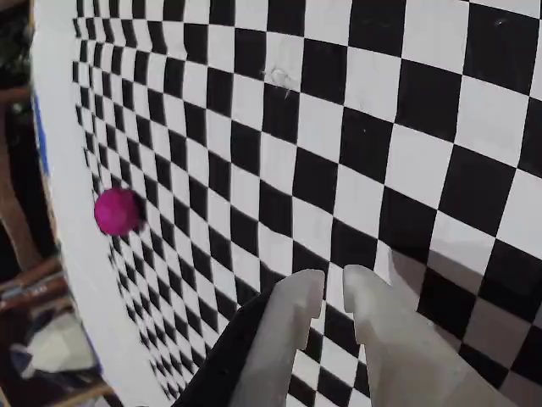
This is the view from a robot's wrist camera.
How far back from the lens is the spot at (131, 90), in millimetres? 257 millimetres
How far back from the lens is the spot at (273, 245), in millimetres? 196 millimetres
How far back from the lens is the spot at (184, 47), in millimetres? 205 millimetres
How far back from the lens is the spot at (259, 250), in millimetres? 205 millimetres
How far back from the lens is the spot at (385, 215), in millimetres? 147 millimetres
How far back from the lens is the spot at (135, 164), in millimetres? 285 millimetres
